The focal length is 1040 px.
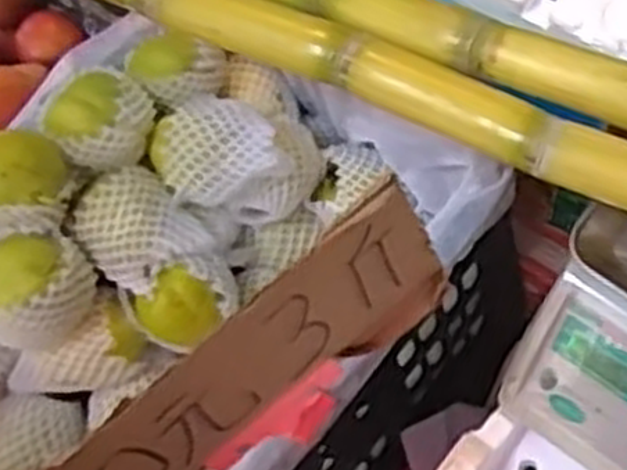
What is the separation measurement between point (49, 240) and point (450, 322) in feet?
1.061

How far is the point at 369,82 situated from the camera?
27.23 inches

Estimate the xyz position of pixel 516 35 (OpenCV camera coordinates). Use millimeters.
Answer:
(132, -131, 666)

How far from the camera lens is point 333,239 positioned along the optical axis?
533 millimetres

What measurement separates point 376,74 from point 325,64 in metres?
0.039

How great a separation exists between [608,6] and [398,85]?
171 millimetres

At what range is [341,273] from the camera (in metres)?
0.560

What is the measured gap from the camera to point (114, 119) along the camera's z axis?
85.5 cm

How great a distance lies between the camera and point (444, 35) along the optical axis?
0.688 metres

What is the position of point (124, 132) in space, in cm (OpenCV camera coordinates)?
(-14.2, -8.2, 86.0)

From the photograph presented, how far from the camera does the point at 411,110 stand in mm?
681

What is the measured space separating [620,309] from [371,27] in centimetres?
25.3

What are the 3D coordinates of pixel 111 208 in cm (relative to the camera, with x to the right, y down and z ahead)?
(-15.0, -2.3, 86.3)

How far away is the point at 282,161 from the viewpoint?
85.9 cm

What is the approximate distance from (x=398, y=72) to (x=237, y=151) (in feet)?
0.651

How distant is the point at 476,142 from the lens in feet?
2.162

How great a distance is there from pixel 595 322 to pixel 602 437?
79mm

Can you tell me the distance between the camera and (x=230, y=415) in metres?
0.591
